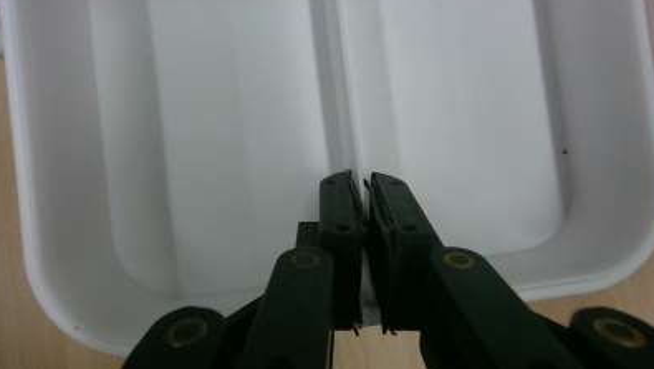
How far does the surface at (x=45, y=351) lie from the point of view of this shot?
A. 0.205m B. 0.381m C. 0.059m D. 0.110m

A

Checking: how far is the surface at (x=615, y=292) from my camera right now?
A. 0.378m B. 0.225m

B

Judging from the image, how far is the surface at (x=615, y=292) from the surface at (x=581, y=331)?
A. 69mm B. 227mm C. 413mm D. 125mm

B

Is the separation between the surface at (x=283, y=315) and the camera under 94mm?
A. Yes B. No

A

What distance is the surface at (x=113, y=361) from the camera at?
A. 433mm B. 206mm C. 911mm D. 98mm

B

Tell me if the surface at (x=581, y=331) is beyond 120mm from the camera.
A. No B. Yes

A

